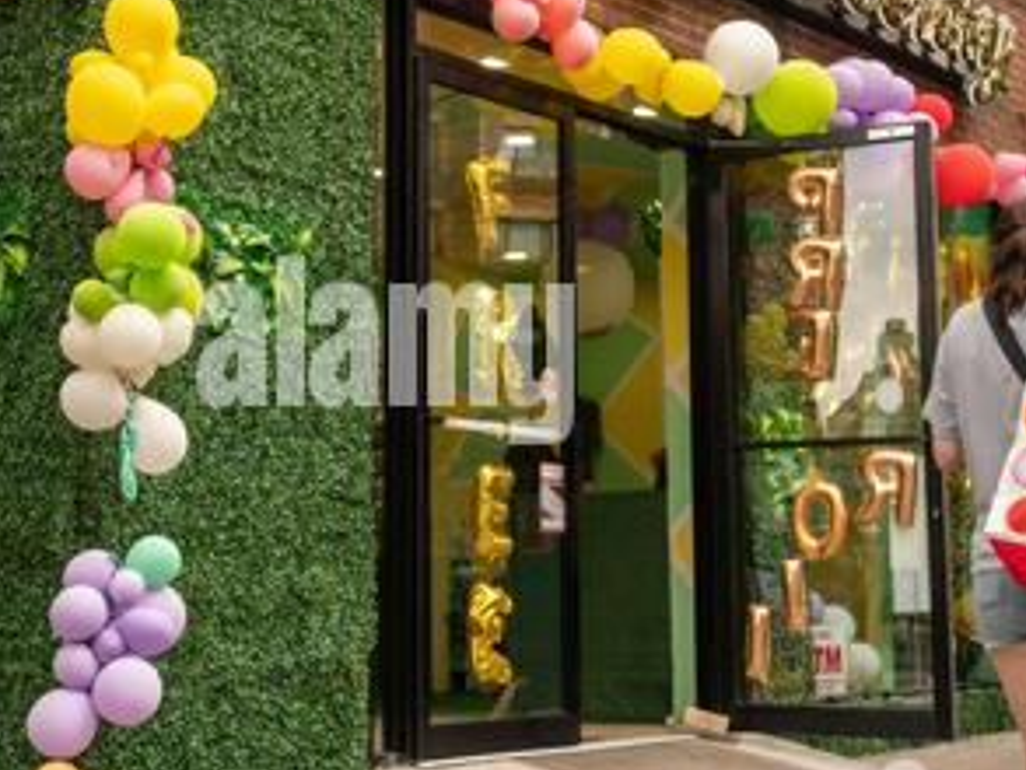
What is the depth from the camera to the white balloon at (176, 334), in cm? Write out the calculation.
Edges: (175, 308), (174, 363)
Real size across the line of sight ≈ 16.0 cm
Apparent size = sqrt((175 - 174)^2 + (363 - 308)^2) = 55 px
Focal length ≈ 1740 px
Depth = focal length * real size / apparent size = 1740 * 16.0 / 55 = 506.2 cm
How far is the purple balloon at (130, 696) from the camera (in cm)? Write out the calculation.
Edges: (90, 691), (163, 691)
Real size across the line of sight ≈ 20.6 cm
Apparent size = 163 - 90 = 73 px
Depth = focal length * real size / apparent size = 1740 * 20.6 / 73 = 491.0 cm
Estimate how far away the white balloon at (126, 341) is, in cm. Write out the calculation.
Edges: (130, 303), (130, 372)
Real size across the line of sight ≈ 19.8 cm
Apparent size = 372 - 303 = 69 px
Depth = focal length * real size / apparent size = 1740 * 19.8 / 69 = 499.3 cm
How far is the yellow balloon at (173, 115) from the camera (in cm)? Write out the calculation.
Edges: (144, 106), (211, 106)
Real size across the line of sight ≈ 19.5 cm
Apparent size = 211 - 144 = 67 px
Depth = focal length * real size / apparent size = 1740 * 19.5 / 67 = 506.4 cm
